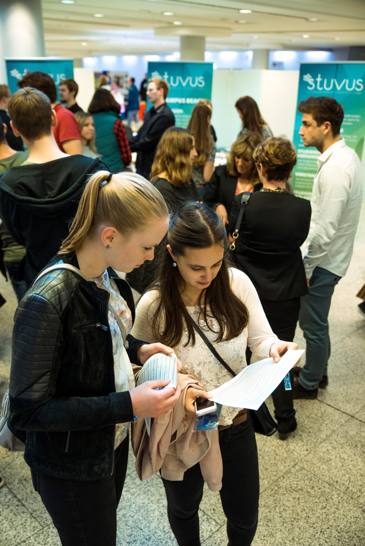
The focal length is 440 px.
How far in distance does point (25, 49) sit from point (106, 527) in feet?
21.3

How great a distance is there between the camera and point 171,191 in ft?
9.23

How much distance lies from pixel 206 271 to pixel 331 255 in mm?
1542

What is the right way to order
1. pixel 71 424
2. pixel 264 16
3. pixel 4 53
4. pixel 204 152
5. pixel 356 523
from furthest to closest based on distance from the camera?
pixel 264 16, pixel 4 53, pixel 204 152, pixel 356 523, pixel 71 424

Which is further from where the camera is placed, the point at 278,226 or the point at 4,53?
the point at 4,53

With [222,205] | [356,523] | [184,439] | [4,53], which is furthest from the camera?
[4,53]

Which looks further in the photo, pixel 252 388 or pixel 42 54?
pixel 42 54

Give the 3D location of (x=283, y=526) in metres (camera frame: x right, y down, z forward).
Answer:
(0.47, 1.19, 2.05)

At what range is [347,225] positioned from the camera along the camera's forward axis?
2.67 m

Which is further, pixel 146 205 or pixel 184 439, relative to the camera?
pixel 184 439

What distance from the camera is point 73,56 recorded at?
2175cm

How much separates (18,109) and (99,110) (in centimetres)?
265

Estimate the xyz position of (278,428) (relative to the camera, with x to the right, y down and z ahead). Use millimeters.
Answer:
(544, 885, 2498)

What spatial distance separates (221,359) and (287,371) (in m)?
0.27

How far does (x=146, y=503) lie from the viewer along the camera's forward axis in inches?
86.0

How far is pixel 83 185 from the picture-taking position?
205 cm

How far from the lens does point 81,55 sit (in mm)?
20875

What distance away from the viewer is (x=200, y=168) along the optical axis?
437cm

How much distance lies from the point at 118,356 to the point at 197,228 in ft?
1.58

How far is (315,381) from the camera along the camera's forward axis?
2.93 metres

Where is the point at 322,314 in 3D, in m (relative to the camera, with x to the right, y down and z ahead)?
(0.90, 0.27, 2.81)

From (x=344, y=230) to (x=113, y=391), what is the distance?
6.56ft

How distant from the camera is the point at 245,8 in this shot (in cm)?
754
